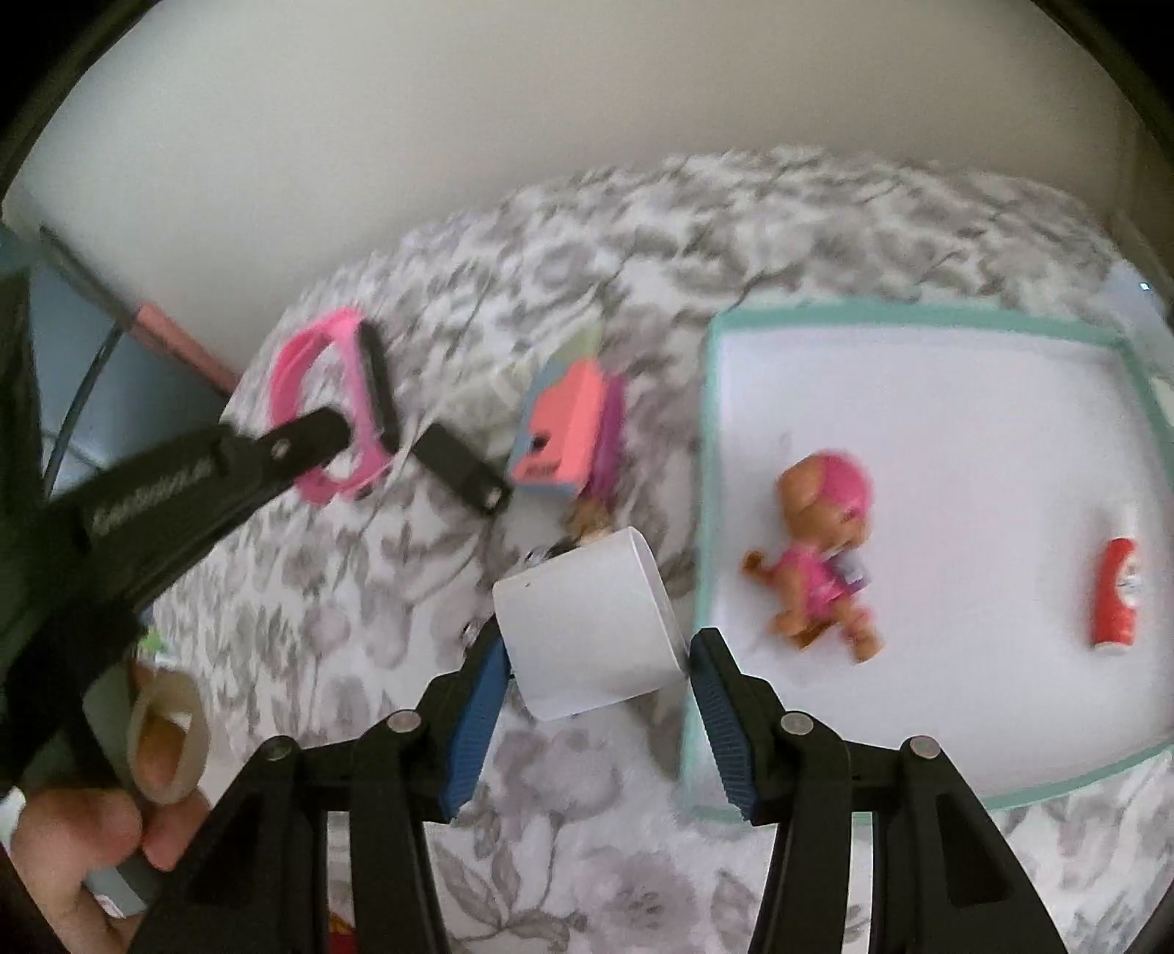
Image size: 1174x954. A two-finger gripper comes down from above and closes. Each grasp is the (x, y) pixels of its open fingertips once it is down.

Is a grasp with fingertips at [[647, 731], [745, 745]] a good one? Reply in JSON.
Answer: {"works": true}

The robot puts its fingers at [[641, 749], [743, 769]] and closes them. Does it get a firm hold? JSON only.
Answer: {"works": true}

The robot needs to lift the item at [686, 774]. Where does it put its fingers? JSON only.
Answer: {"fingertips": [[661, 745], [725, 757]]}

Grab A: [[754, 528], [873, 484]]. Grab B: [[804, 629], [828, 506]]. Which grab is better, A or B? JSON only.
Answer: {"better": "A", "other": "too_narrow"}

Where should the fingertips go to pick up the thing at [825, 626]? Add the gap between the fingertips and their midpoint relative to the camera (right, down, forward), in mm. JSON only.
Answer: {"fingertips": [[746, 575], [888, 562]], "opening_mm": 61, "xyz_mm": [90, 21, 165]}

